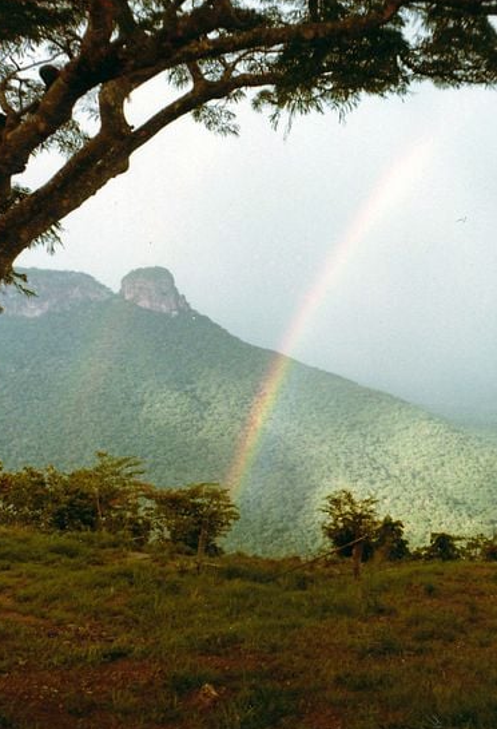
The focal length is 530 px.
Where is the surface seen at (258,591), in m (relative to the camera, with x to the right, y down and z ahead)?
(0.13, 3.02, 6.79)

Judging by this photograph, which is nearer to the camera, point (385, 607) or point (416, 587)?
point (385, 607)

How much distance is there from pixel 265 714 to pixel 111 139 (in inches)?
211

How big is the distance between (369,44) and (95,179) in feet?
10.9

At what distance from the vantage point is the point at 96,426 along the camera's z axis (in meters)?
77.6

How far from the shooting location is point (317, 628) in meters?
5.51

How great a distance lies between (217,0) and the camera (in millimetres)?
5266

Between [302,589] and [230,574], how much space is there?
1157mm

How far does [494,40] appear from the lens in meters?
6.15

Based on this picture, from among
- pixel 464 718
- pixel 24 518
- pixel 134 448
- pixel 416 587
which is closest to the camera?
pixel 464 718

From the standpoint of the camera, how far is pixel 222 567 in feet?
26.1

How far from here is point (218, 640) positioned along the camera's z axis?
502 centimetres

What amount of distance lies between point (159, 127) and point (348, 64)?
89.5 inches

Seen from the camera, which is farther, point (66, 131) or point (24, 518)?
point (24, 518)

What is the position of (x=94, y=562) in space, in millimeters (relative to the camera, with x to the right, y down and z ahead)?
(-2534, 3271, 8571)

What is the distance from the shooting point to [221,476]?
2547 inches

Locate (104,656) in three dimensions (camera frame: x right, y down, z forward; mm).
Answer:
(-1301, 2649, 4658)

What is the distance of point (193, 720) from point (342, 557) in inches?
388

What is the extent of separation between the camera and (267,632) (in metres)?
5.29

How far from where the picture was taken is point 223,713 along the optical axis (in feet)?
12.0

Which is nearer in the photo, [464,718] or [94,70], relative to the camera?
[464,718]

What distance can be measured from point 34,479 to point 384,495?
52.7 metres

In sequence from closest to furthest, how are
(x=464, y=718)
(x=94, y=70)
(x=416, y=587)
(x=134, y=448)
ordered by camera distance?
(x=464, y=718), (x=94, y=70), (x=416, y=587), (x=134, y=448)
